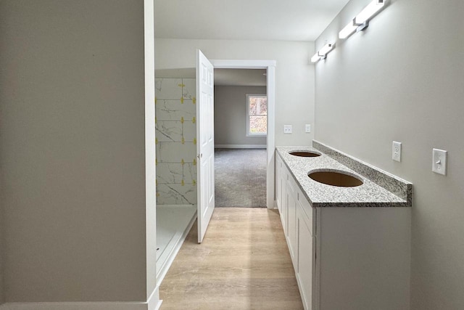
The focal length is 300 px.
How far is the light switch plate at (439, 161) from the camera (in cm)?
139.1
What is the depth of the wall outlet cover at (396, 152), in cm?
180.9
